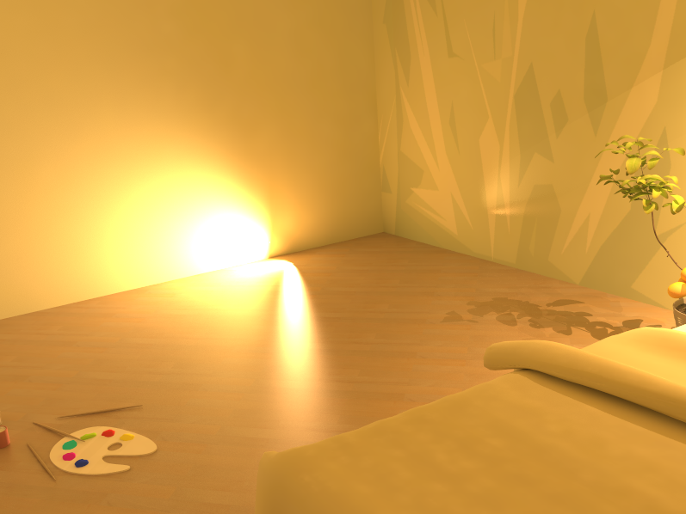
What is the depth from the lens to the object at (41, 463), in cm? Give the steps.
Opposite edges: (27, 443), (55, 480)
Physical span across the line of sight ≈ 15.5 cm
Span in pixels = sqrt((55 - 27)^2 + (480 - 443)^2) = 46 px
Focal length ≈ 760 px
Depth = focal length * physical span / span in pixels = 760 * 15.5 / 46 = 256.1 cm
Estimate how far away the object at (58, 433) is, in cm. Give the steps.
Opposite edges: (32, 422), (84, 441)
Physical span across the line of sight ≈ 19.6 cm
Span in pixels = sqrt((84 - 32)^2 + (441 - 422)^2) = 55 px
Depth = focal length * physical span / span in pixels = 760 * 19.6 / 55 = 270.8 cm
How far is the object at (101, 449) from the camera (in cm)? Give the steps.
Opposite edges: (51, 449), (156, 449)
Physical span across the line of sight ≈ 35.7 cm
Span in pixels = 156 - 51 = 105 px
Depth = focal length * physical span / span in pixels = 760 * 35.7 / 105 = 258.4 cm
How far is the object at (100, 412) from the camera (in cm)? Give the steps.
Opposite edges: (58, 418), (142, 406)
Physical span across the line of sight ≈ 32.0 cm
Span in pixels = sqrt((142 - 58)^2 + (418 - 406)^2) = 85 px
Depth = focal length * physical span / span in pixels = 760 * 32.0 / 85 = 286.1 cm
